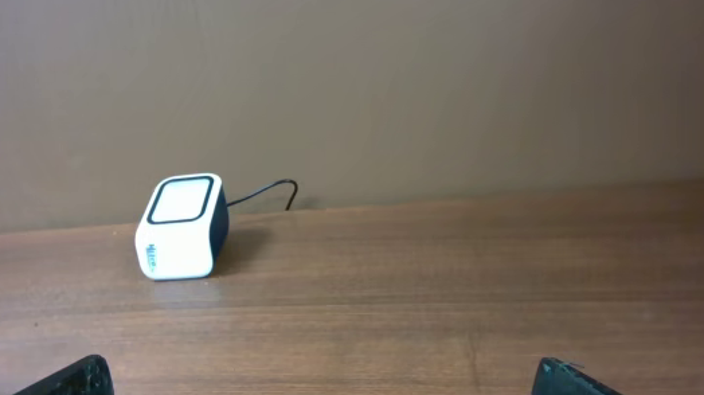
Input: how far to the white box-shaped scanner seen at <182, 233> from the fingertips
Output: 42.4 centimeters.
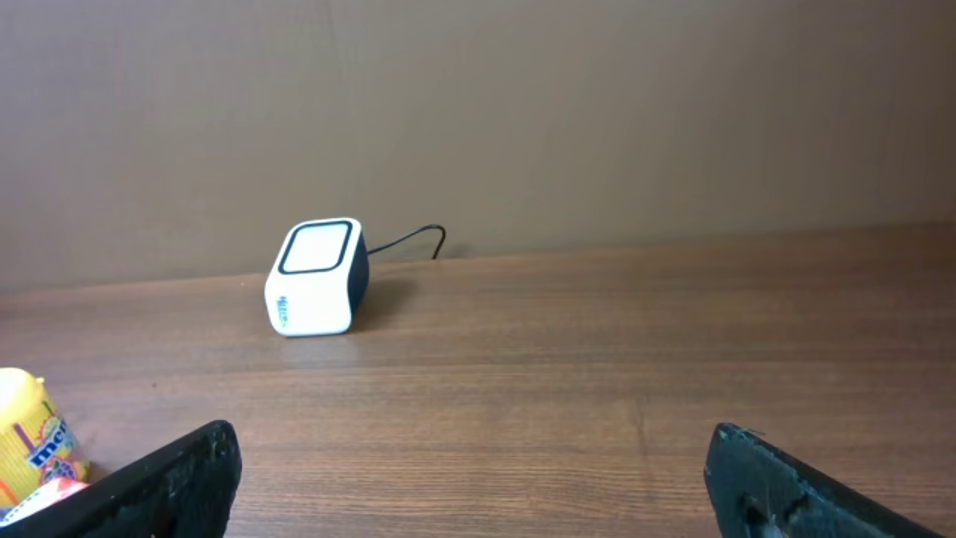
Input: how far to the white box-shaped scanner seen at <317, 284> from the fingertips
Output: 42.3 centimeters.
